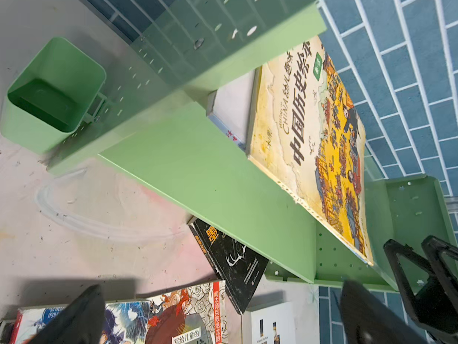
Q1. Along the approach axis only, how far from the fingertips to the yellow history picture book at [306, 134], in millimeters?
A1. 145

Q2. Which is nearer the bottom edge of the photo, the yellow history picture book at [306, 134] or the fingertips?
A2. the fingertips

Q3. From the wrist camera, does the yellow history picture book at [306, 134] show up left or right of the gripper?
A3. right

